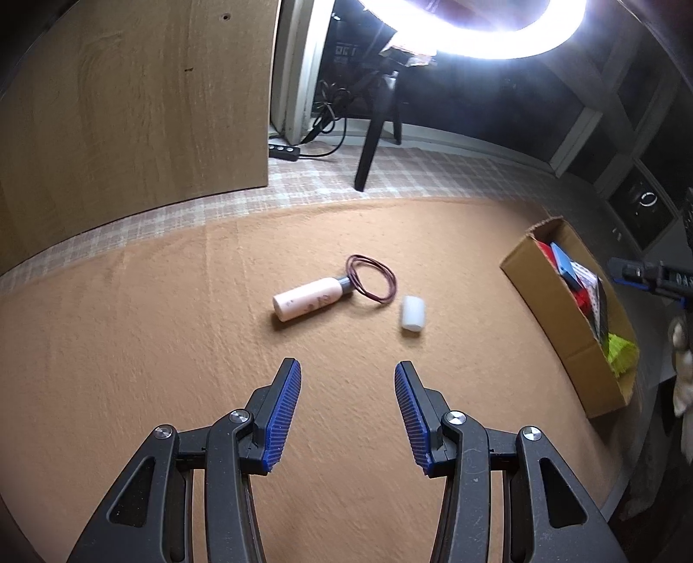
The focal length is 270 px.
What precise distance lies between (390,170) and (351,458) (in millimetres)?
365

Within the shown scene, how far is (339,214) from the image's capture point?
282 mm

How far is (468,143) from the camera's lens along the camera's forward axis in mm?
494

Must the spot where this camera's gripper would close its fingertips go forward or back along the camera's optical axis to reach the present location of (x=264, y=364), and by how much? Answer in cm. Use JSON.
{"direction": "forward", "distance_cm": 5.6}

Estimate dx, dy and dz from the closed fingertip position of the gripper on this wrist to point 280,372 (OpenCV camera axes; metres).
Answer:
(-0.028, -0.003, -0.024)

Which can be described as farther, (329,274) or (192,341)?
(329,274)

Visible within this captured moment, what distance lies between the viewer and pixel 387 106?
0.264 m

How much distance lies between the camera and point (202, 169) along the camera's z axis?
0.779 ft

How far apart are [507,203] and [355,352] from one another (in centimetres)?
40.5

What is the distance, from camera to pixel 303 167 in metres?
0.321

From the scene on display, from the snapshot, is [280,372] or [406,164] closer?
[280,372]

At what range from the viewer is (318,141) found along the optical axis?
353mm

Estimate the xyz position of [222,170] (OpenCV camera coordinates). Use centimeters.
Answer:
(-14.0, -13.9, 25.0)

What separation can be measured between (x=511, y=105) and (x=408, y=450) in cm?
73.0

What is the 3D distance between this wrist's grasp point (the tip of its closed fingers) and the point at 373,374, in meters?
0.077

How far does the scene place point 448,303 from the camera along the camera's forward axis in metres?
0.251

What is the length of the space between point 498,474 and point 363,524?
12.7 centimetres

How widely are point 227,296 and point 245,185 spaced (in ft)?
0.485

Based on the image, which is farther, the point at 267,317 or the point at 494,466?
the point at 267,317

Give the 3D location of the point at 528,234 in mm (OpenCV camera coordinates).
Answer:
(204, -69, 246)

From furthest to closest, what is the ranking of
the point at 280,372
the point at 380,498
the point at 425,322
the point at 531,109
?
the point at 531,109, the point at 425,322, the point at 380,498, the point at 280,372

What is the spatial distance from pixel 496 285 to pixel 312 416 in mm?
246

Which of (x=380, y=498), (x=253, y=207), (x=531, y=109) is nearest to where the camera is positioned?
(x=380, y=498)

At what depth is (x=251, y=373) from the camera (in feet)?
0.592

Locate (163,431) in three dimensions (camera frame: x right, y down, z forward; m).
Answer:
(-0.060, 0.044, 0.063)

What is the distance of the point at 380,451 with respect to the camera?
16.9cm

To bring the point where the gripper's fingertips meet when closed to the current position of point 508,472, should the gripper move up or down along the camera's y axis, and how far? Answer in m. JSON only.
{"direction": "down", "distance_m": 0.021}
